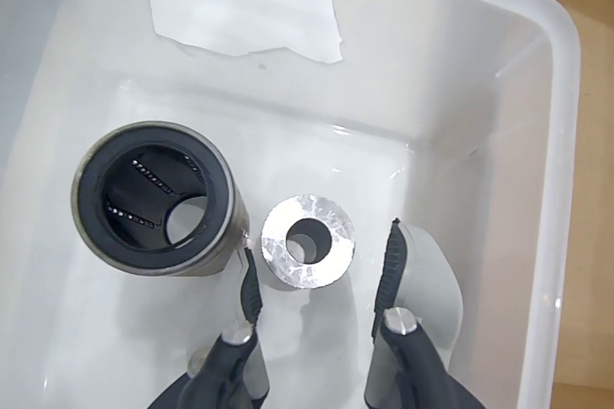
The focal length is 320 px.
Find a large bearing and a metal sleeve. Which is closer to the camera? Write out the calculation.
Large bearing: at (217, 230), depth: about 10.6 cm
Metal sleeve: at (336, 260), depth: about 13.2 cm
Depths: 10.6 < 13.2
Closer to the camera: large bearing
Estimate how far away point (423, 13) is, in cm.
11.0
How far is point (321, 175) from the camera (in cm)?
18.7
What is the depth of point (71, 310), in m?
0.16
